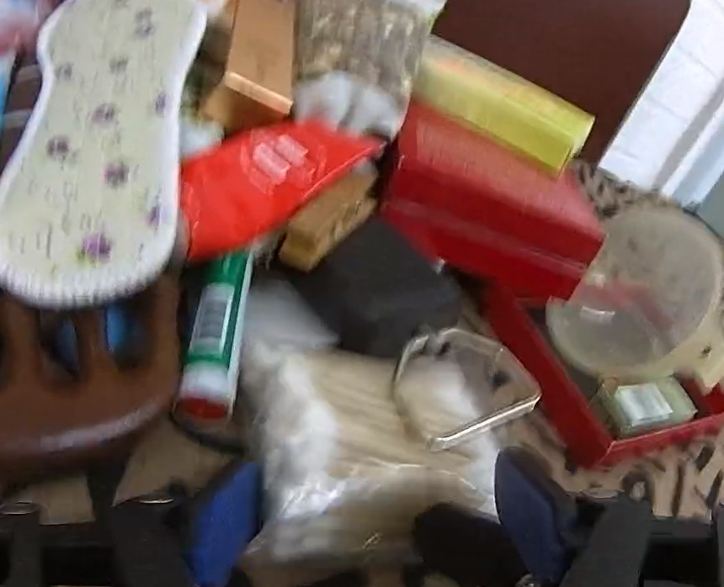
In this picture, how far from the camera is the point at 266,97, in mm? ~234 mm
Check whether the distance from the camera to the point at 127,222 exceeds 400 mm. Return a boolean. False
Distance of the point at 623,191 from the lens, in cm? ~59.6 cm
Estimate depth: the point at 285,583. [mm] ~149 mm
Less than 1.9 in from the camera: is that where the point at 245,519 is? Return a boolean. False
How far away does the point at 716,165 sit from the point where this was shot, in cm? ~78.1 cm
